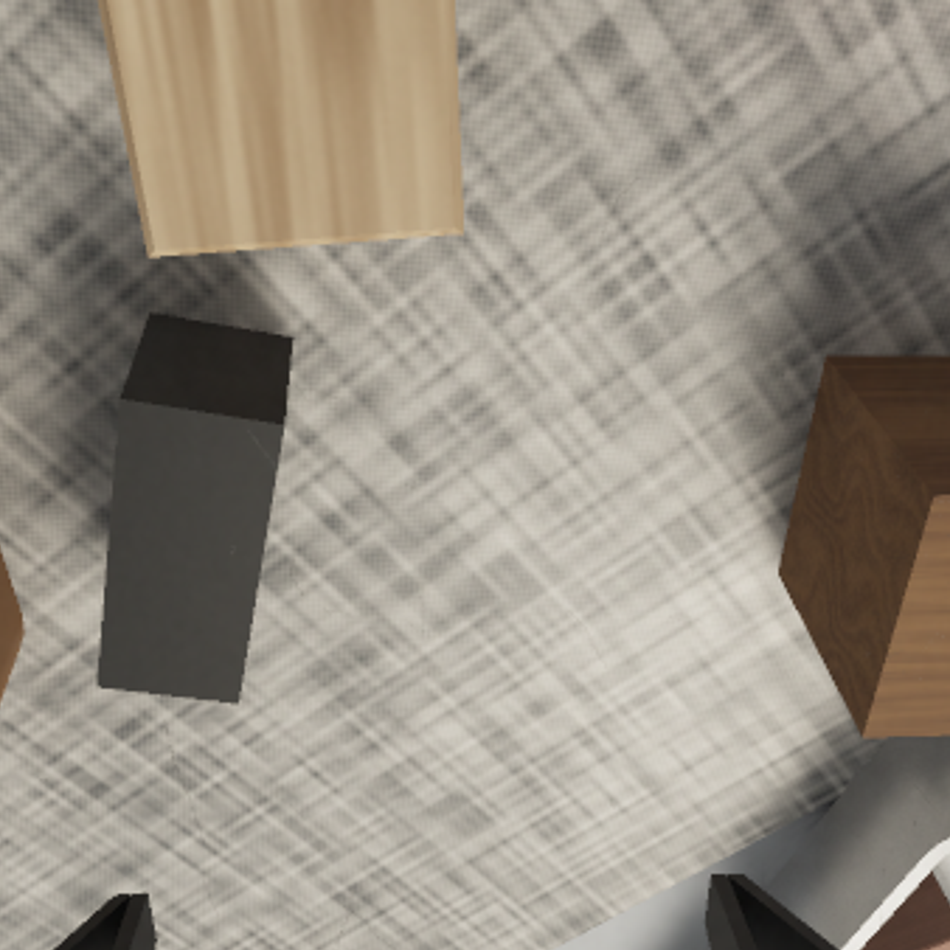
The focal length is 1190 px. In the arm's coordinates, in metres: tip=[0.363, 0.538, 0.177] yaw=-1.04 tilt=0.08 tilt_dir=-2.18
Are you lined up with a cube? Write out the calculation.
Cube: pixel (288, 119)
Going straight down, the gripper lands at: (390, 335)
Gap right in the image ≈ -0.014 m
Gap up in the image ≈ 0.052 m
Image right, in the arm's axes = (cos(yaw), sin(yaw)) = (cos(-1.04), sin(-1.04)) = (0.506, -0.862)
Image up, in the arm's axes = (-sin(yaw), cos(yaw)) = (0.862, 0.506)
Move = gap right · image right + gap up · image up = -0.014 · (0.506, -0.862) + 0.052 · (0.862, 0.506) = (0.038, 0.038) m
Goal = tip + move = (0.363, 0.538) + (0.038, 0.038) = (0.401, 0.576) m
Distance to move = √(0.038² + 0.038²) = 0.054 m
Lined up (within 0.02 m)? 0.054 ≥ 0.02, so no
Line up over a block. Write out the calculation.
Block: pixel (192, 507)
Going straight down, the gripper lands at: (390, 335)
Gap right in the image ≈ -0.036 m
Gap up in the image ≈ -0.014 m
Image right, in the arm's axes = (cos(yaw), sin(yaw)) = (cos(-1.04), sin(-1.04)) = (0.506, -0.862)
Image up, in the arm's axes = (-sin(yaw), cos(yaw)) = (0.862, 0.506)
Move = gap right · image right + gap up · image up = -0.036 · (0.506, -0.862) + (-0.014) · (0.862, 0.506) = (-0.030, 0.024) m
Goal = tip + move = (0.363, 0.538) + (-0.030, 0.024) = (0.333, 0.562) m
Distance to move = √((-0.030)² + 0.024²) = 0.038 m
Lined up already (within 0.02 m)? 0.038 ≥ 0.02, so no
